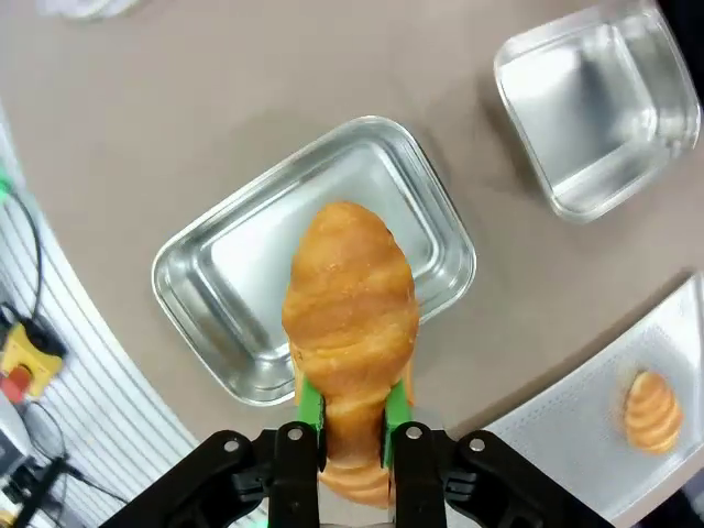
[request] Give me the range from the camera to the shiny rectangular steel container at <220, 275>. (Unit: centimetres) Just the number.
[reply] 28.3
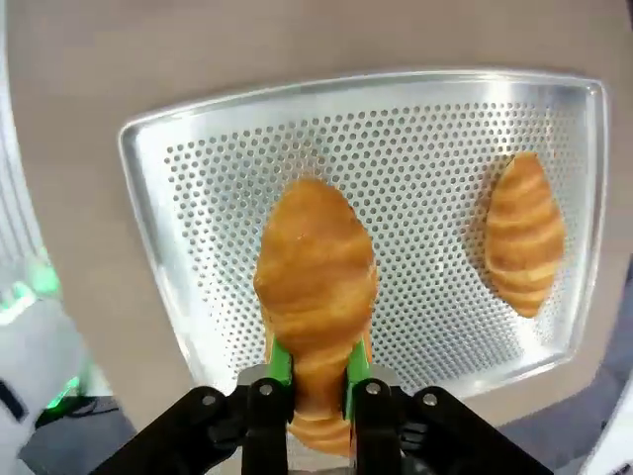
[request] Give me the range from the camera to the tray at <396, 149>. (Unit: centimetres) Just the number.
[reply] 24.8
